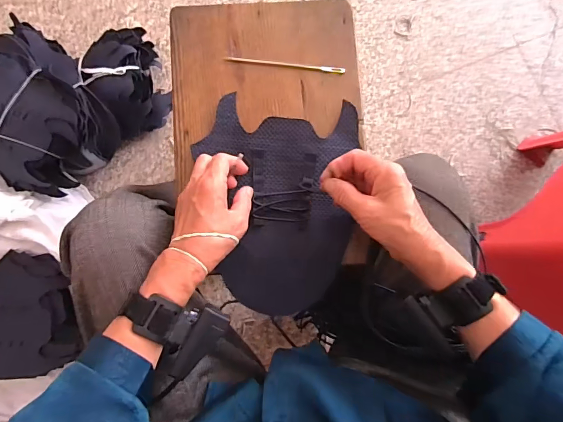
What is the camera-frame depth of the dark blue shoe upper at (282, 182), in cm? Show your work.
Edge pixels: (275, 116), (275, 316)
Physical size across the line of sight ≈ 23.0 cm
Size in the image = 316 − 116 = 200 px
Focal length ≈ 370 px
Depth = focal length × physical size / size in the image = 370 × 23.0 / 200 = 42.5 cm
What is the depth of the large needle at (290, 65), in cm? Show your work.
Edge pixels: (224, 59), (345, 71)
Physical size across the line of sight ≈ 15.1 cm
Size in the image = √((345 − 224)² + (71 − 59)²) = 122 px
Depth = focal length × physical size / size in the image = 370 × 15.1 / 122 = 45.8 cm
